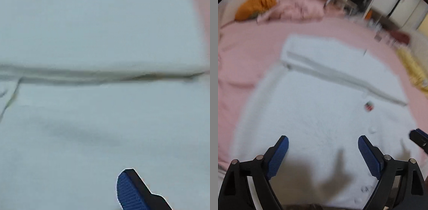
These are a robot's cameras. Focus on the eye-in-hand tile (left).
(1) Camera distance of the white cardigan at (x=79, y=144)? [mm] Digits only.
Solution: 208
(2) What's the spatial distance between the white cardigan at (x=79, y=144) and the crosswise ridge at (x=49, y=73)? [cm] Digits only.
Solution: 9.5
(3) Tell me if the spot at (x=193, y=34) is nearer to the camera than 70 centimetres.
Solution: Yes.
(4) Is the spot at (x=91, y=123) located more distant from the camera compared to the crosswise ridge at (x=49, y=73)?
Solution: No.
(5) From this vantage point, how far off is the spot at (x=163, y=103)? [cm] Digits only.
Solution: 23.3
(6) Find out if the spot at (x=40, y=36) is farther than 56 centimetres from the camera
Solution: No.
